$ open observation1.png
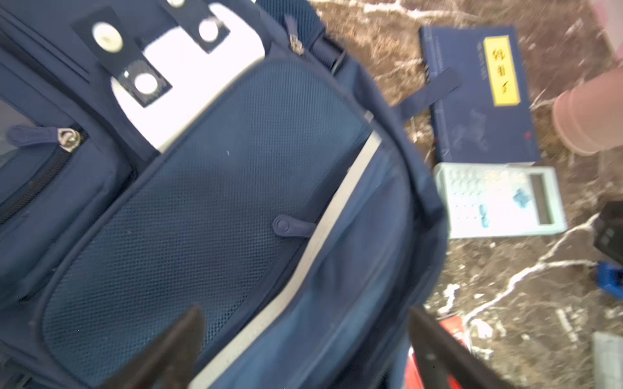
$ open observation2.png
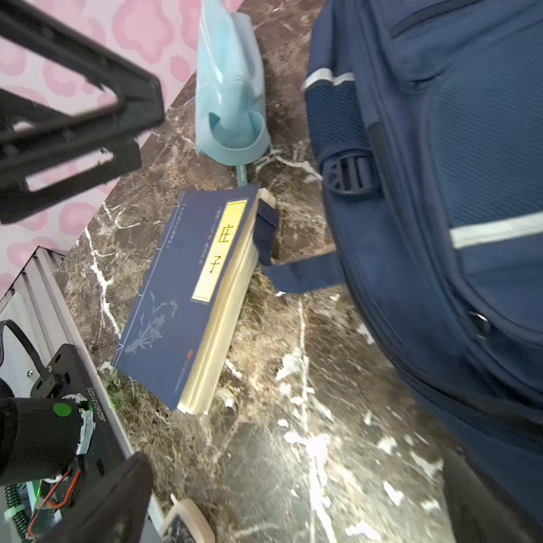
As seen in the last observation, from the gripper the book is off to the left.
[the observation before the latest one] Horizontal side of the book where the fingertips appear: left
